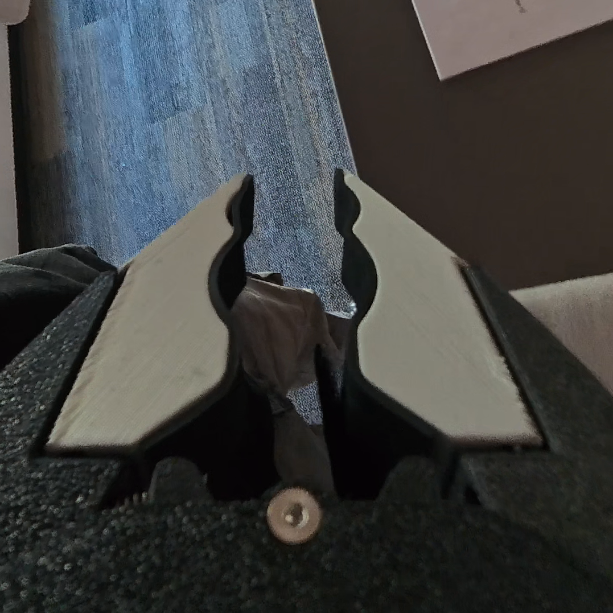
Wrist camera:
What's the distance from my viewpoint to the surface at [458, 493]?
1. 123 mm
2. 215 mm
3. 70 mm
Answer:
3. 70 mm
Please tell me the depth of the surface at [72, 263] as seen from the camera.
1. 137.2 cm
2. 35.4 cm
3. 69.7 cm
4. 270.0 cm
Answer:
2. 35.4 cm
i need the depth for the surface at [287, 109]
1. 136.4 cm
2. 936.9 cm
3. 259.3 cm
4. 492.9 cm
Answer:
1. 136.4 cm
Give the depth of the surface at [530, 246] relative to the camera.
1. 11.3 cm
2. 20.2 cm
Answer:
2. 20.2 cm
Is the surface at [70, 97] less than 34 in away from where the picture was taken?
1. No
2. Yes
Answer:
1. No
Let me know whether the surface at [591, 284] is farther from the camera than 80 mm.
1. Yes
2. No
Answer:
1. Yes
